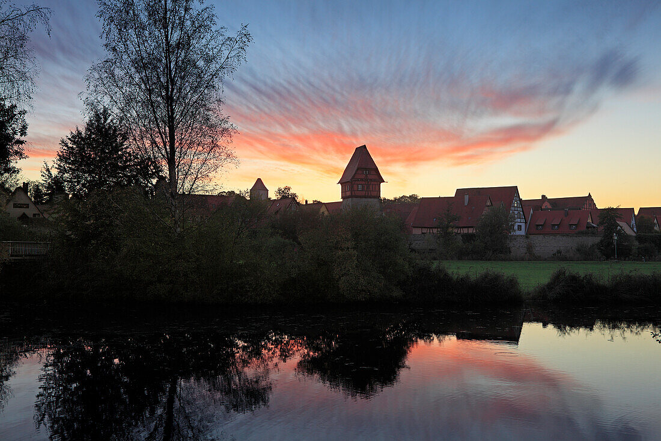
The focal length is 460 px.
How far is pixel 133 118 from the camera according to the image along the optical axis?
67.0ft

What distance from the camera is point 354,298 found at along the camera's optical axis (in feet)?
69.6

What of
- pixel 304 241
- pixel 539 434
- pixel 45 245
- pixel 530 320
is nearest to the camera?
pixel 539 434

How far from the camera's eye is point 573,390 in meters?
9.15

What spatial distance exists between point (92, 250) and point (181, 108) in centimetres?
789

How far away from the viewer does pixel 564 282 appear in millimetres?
22641

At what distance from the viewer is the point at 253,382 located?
9438mm

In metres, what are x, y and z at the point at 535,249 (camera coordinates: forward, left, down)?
(47.47, -21.04, 3.02)

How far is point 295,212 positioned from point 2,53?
42.3m

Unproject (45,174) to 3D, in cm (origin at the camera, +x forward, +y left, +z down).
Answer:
(2856, 1759, -282)

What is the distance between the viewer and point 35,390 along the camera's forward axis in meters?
8.80

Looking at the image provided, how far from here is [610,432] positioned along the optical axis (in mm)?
6969

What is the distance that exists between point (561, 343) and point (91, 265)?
64.3ft

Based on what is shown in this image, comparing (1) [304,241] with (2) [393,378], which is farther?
(1) [304,241]

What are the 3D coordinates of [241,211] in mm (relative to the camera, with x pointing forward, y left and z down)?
(26656, 5137, -519)

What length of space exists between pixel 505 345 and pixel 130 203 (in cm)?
1597

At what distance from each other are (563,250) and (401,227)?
99.8ft

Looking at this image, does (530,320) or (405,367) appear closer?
(405,367)

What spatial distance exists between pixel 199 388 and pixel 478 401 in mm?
5257

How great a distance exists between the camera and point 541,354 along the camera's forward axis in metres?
12.2

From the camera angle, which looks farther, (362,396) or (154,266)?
(154,266)

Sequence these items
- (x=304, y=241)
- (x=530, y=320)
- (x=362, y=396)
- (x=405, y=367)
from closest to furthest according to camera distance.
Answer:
(x=362, y=396) → (x=405, y=367) → (x=530, y=320) → (x=304, y=241)

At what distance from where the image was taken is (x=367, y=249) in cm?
2145
